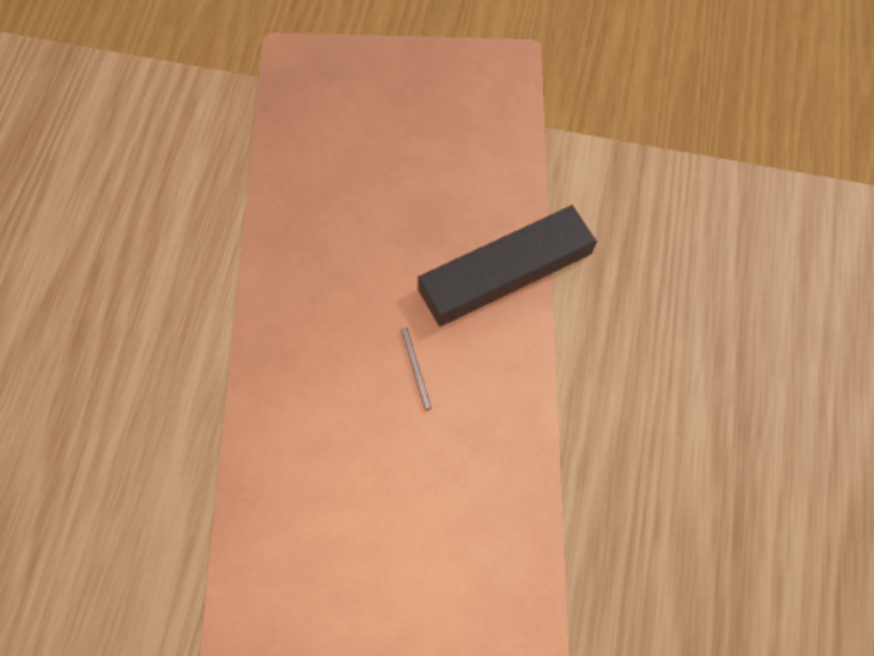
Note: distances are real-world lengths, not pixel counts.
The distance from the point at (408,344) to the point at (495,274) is 2.8 in.
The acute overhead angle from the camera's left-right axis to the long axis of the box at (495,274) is 28 deg.
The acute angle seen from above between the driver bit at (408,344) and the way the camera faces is 20 deg.
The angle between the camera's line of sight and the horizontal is 67 deg.
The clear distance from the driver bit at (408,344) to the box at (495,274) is 0.7 in.
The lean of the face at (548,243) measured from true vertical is 90 deg.
